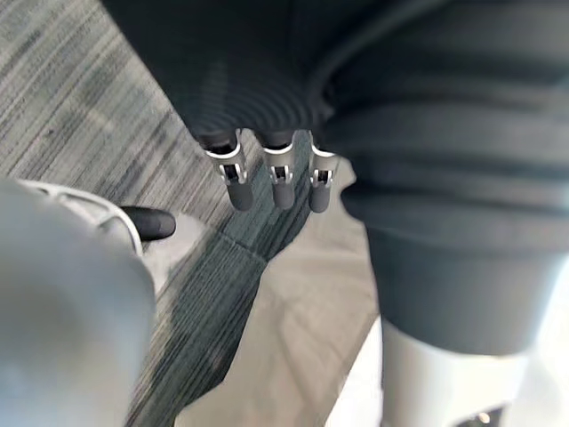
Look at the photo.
Seen from the camera, the surface at (129,21) lies at a depth of 2.4 inches.
Between the surface at (179,337) and the surface at (425,322), the one that comes first in depth is the surface at (425,322).
The surface at (460,374) is at a depth of 2.9 inches.
